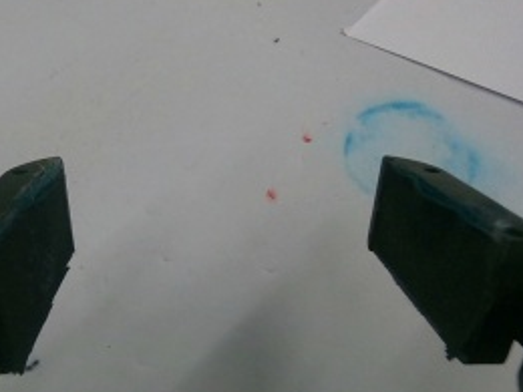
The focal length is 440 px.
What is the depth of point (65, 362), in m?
0.141
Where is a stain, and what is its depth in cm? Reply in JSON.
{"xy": [401, 127], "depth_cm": 16.7}
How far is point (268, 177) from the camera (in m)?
0.165
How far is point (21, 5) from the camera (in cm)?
25.9
